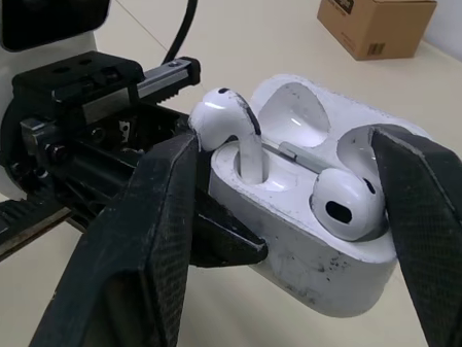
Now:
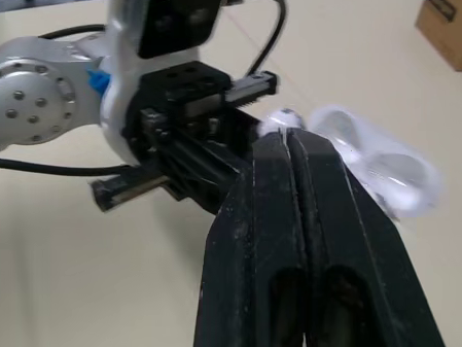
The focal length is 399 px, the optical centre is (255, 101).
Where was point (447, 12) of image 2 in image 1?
[345, 5]
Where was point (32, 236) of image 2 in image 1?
out of view
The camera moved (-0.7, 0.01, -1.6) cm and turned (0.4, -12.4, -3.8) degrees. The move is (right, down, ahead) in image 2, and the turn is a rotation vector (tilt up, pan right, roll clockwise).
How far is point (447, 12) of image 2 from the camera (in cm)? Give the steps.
In image 1: (345, 5)
Lens distortion: small
Corrected for the turn = (345, 5) rotated by (-0.4, 12.4, 3.8) degrees = (449, 10)
Shift in x = 449 - 447 = 2 px, too small to triangulate
Depth ≈ 56.8 cm
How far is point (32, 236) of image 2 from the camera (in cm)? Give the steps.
In image 1: out of view, so can't triangulate
Depth ≈ 31.1 cm
